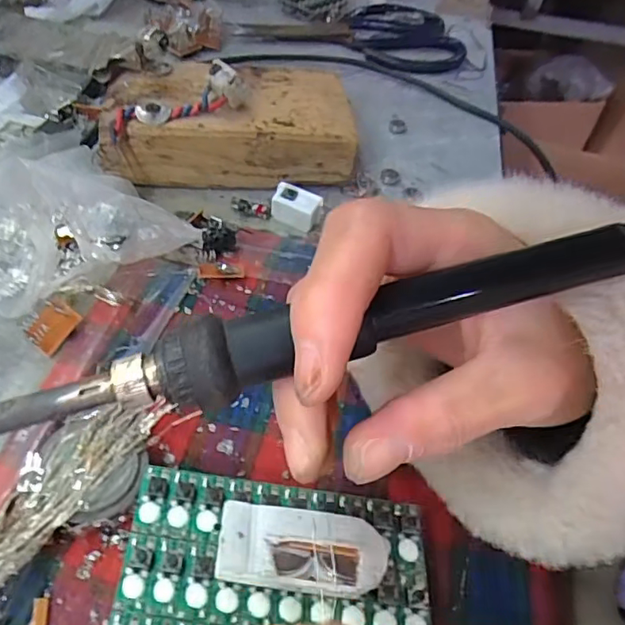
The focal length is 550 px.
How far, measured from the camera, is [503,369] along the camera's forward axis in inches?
5.88

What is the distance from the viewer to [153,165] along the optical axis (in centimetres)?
29.9

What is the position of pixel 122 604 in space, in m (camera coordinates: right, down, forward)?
(-0.057, 0.086, 0.161)

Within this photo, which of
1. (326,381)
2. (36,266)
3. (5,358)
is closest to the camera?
(326,381)

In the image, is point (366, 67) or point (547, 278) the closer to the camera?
point (547, 278)

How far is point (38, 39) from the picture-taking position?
1.218 ft

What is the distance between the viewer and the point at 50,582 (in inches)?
6.76

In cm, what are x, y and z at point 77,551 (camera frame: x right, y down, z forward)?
(-7.9, 8.0, 17.9)

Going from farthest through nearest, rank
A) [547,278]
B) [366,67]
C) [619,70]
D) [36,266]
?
[619,70] → [366,67] → [36,266] → [547,278]

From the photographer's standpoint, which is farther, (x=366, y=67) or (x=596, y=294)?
(x=366, y=67)

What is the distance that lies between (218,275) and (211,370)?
141mm

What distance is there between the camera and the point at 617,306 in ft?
0.475

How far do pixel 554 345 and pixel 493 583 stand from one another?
96 millimetres

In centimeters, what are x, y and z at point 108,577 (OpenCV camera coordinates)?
(-6.7, 8.6, 17.8)

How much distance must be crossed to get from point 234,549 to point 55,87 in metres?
0.332

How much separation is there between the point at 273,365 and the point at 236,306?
13.0cm

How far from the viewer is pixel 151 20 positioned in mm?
436

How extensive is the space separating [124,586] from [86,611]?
0.062ft

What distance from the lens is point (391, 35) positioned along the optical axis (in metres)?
0.491

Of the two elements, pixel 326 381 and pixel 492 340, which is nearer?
pixel 326 381

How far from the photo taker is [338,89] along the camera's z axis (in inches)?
13.57

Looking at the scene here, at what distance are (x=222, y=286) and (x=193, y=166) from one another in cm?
8.4

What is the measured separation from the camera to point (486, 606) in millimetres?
196
